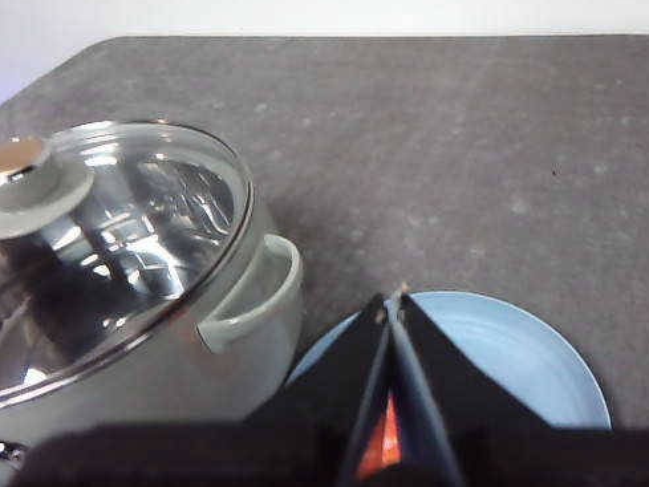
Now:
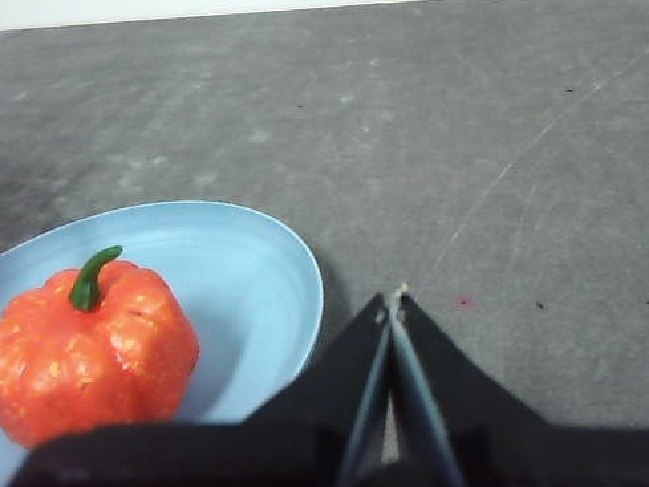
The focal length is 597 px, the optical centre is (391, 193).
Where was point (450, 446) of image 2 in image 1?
on the gripper
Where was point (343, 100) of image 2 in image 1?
[597, 170]
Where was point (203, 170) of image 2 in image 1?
[474, 240]
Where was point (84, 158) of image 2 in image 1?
[371, 208]
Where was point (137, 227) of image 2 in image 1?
[436, 309]
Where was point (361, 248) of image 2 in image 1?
[630, 364]
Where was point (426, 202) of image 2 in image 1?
out of view
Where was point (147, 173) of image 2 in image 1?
[426, 234]
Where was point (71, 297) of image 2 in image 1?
hidden
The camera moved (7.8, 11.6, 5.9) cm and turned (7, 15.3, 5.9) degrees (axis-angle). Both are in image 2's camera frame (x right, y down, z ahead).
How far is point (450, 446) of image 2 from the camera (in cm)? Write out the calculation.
Match in image 1: it moves with the camera, so can't triangulate
Depth ≈ 7.3 cm
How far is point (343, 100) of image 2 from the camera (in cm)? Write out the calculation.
Match in image 1: (597, 170)
Lens distortion: small
Corrected for the turn = (597, 170) rotated by (-7, -15.3, -5.9) degrees = (431, 231)
Disparity in y = 231 − 100 = 131 px
Pixels from centre = 231 − 193 = 38 px
Depth = (focal length × move down − pixels from centre × move ahead) / disparity = (597 × 11.6 − 38 × 5.9) / 131 = (6925.2 − 224.2) / 131 = 6701 / 131 = 51.2 cm
